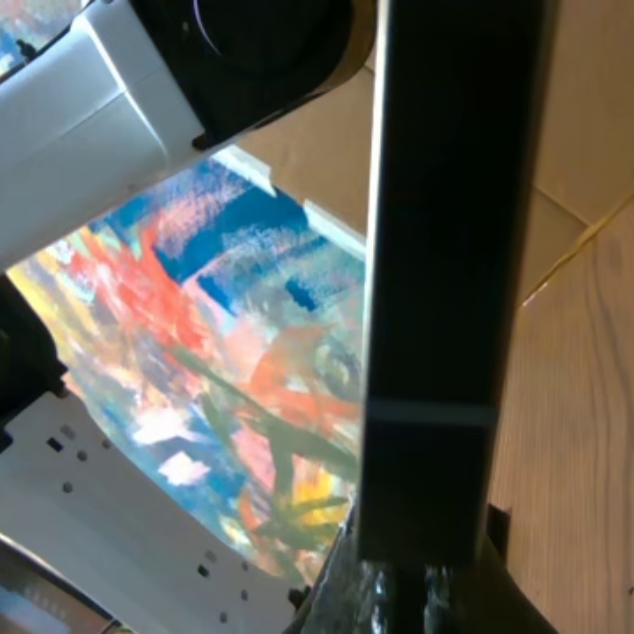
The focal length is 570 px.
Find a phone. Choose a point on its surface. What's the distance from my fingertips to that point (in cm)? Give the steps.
Where the fingertips would meet: at (391, 524), depth ≈ 9.5 cm
Phone: at (442, 265), depth ≈ 4.6 cm
Ahead = object depth - fingertip depth = 4.6 - 9.5 = -4.9 cm
Right of the fingertips ≈ 0.4 cm
Down from the fingertips ≈ -3.9 cm
Straight-line distance = √(ahead² + right² + down²) = √((-4.9)² + 0.4² + (-3.9)²) = 6.3 cm
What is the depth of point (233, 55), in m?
0.169
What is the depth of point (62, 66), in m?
0.179
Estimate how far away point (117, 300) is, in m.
1.037
